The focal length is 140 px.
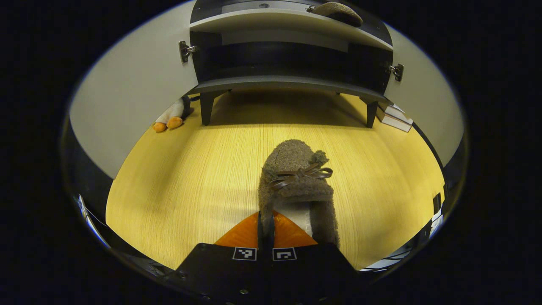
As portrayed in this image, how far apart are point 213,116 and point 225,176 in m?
0.222

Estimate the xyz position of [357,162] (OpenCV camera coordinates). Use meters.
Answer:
(0.176, 0.018, 0.230)

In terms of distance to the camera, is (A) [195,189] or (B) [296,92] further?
(B) [296,92]

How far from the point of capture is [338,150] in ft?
0.832

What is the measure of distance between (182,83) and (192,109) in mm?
241

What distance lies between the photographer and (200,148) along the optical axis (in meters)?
0.259

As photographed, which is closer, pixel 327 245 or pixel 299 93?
pixel 327 245

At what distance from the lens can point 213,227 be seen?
0.154 meters

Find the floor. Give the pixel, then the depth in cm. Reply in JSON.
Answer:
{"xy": [182, 178], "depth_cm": 20.8}

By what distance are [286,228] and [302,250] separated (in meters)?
0.044

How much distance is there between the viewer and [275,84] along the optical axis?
0.686ft

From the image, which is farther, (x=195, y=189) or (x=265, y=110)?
(x=265, y=110)

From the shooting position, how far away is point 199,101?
41.8 centimetres

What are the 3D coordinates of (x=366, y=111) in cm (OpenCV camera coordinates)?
(35.3, -17.8, 38.2)

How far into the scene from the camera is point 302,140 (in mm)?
272

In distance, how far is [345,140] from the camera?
0.899 feet

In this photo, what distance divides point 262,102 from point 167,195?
1.219 feet

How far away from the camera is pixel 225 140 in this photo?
0.908ft
